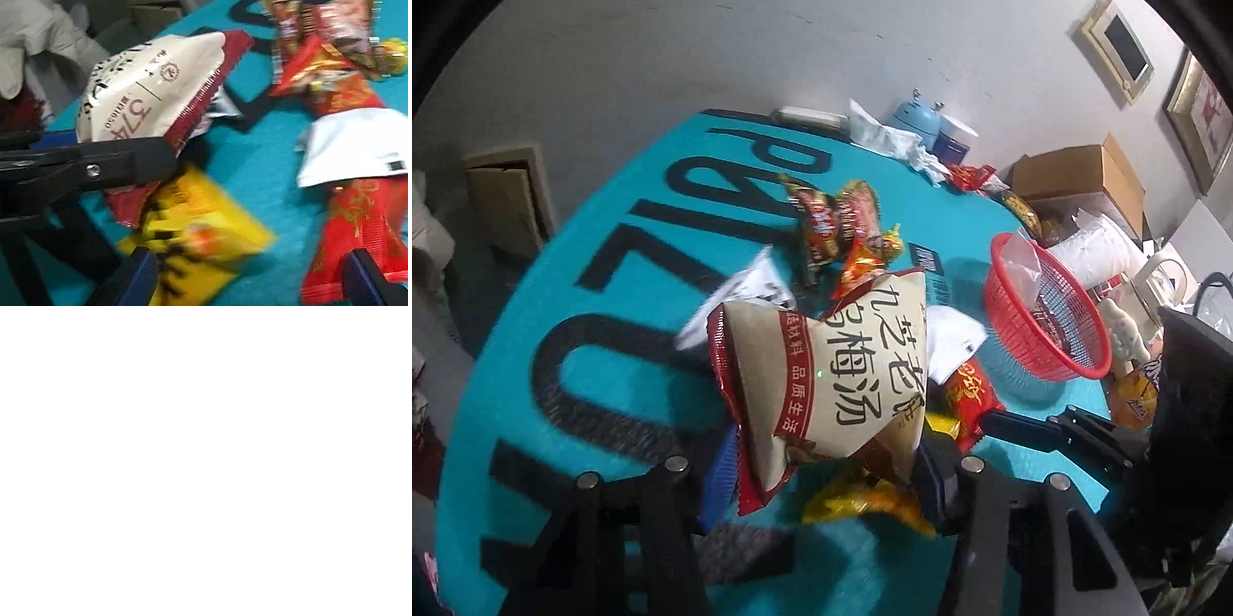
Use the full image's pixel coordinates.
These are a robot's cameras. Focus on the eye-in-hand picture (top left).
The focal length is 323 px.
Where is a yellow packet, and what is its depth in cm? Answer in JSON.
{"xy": [201, 228], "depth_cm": 13.7}
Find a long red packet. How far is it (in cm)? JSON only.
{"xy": [363, 228], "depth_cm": 12.7}
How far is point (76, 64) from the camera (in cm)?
64.0
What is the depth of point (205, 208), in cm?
14.3
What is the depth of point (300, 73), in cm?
20.3
